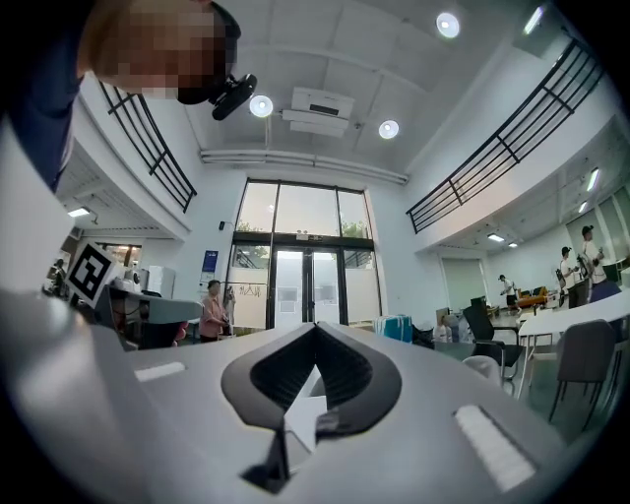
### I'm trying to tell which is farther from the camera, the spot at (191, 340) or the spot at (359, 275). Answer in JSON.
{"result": "spot at (359, 275)"}

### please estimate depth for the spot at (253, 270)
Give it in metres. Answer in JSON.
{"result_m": 3.04}

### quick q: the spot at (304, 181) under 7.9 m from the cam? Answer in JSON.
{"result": true}

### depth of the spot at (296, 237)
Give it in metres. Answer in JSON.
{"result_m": 3.36}

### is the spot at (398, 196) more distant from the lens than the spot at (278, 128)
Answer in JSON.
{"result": true}

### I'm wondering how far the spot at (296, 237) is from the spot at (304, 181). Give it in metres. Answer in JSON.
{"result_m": 1.79}

